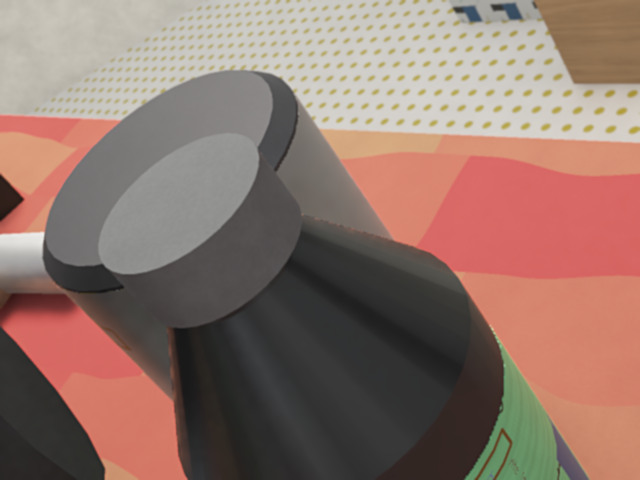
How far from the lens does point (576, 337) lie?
298mm

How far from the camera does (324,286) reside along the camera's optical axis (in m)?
0.166

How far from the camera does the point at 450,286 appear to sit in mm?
182

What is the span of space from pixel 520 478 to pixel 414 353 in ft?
0.114

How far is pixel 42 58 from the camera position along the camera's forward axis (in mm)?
2643

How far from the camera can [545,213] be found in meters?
0.340

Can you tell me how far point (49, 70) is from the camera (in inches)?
104.87

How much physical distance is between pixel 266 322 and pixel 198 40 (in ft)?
7.823

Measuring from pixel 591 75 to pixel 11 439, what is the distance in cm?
149.3

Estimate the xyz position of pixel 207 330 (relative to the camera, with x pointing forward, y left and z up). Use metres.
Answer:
(0.165, 0.018, -0.014)

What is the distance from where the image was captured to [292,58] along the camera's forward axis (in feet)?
7.125

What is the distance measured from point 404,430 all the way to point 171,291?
1.67 inches

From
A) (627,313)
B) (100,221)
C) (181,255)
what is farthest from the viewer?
(627,313)

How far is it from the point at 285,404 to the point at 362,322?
1.8cm

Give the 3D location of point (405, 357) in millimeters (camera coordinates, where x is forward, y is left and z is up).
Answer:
(168, -14, -19)

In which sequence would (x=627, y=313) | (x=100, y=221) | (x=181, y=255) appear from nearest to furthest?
(x=181, y=255) → (x=100, y=221) → (x=627, y=313)

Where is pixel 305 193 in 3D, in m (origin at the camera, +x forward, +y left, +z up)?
(0.241, 0.003, 0.011)

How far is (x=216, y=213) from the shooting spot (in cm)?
15.6

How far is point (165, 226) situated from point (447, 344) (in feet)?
0.163

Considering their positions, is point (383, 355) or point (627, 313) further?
point (627, 313)

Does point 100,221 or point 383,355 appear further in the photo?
point 100,221

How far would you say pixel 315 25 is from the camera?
7.290 ft
